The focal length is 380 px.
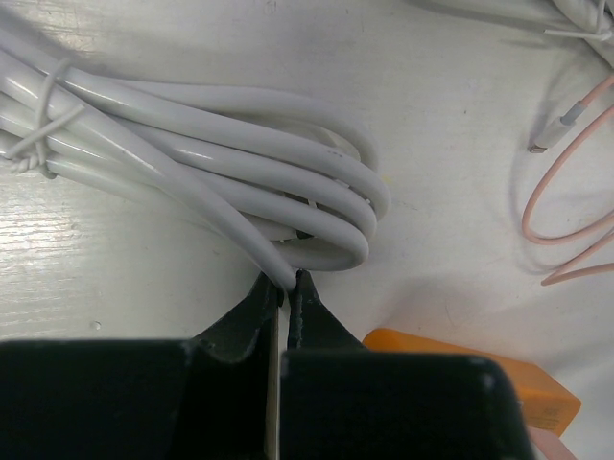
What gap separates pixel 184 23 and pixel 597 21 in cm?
13.2

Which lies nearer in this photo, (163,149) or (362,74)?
(163,149)

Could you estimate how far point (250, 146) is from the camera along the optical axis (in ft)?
0.357

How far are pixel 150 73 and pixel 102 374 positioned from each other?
0.102 m

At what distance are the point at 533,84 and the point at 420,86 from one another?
5.8cm

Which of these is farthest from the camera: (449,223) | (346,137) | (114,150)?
(449,223)

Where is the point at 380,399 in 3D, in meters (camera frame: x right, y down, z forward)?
(0.006, 0.014, 0.031)

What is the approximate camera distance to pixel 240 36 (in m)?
0.115

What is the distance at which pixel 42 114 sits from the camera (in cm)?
9.5

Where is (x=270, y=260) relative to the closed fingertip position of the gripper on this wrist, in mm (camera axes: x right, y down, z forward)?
(-5, -9, -30)

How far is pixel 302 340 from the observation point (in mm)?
79

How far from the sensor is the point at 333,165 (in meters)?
0.113

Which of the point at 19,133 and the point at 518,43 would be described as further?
the point at 518,43

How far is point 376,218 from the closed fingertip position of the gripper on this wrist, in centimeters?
4.2

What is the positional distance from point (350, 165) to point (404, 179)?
50mm

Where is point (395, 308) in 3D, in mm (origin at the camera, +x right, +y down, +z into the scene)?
(44, 37, 185)

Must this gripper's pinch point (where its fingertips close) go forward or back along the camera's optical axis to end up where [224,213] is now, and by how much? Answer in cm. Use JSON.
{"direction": "back", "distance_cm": 4.0}

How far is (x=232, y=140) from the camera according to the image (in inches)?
4.23

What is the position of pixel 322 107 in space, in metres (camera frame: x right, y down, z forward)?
(0.006, -0.040, 0.120)

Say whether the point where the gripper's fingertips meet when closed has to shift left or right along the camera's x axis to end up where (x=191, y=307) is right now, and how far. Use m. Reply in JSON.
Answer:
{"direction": "left", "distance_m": 0.039}

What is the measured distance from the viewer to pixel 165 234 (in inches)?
5.18

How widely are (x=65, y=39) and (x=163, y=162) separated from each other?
4.3 centimetres

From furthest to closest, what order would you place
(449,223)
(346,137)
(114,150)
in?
(449,223)
(346,137)
(114,150)

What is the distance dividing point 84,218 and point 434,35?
0.452 ft

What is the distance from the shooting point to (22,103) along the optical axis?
0.095 meters

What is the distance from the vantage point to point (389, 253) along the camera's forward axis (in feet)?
0.557
